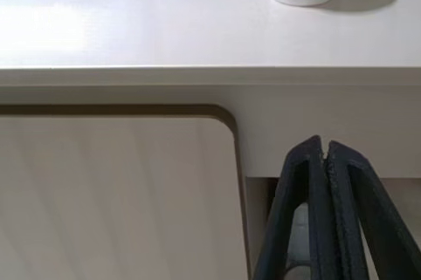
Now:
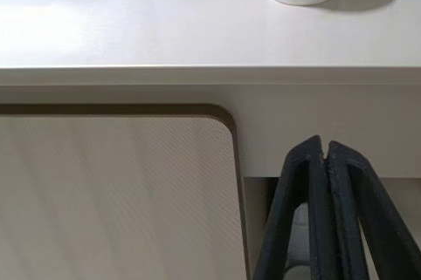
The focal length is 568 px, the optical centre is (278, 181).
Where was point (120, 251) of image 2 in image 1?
[121, 251]
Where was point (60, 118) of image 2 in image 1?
[62, 118]
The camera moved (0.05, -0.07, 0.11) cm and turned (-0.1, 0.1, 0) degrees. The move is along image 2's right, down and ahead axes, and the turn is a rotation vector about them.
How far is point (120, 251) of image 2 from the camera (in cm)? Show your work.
In image 1: (121, 251)
Lens distortion: small
Without the rotation = (121, 251) rotated by (0.1, -0.1, 0) degrees = (120, 250)
Shift in y = 250 - 251 = -1 px, too small to triangulate
Depth ≈ 48.9 cm
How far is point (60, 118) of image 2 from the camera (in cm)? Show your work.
In image 1: (62, 118)
Lens distortion: small
Without the rotation = (62, 118) rotated by (0.1, -0.1, 0) degrees = (61, 117)
Shift in x = 61 - 60 = 1 px, too small to triangulate
Depth ≈ 39.4 cm
